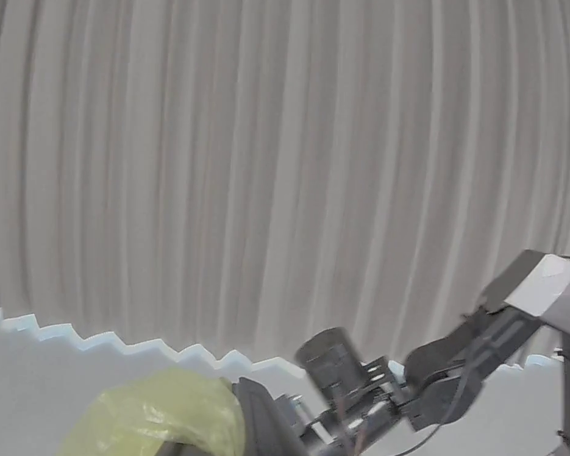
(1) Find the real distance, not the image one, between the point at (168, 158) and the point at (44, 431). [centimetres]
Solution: Roughly 107.2cm
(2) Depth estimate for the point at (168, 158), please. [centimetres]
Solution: Roughly 112.2cm
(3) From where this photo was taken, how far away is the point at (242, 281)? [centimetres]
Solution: Roughly 127.6cm
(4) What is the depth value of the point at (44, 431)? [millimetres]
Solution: Roughly 719mm
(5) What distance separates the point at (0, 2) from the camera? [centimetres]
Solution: Roughly 84.4cm
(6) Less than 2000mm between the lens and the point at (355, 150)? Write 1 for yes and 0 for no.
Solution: 1
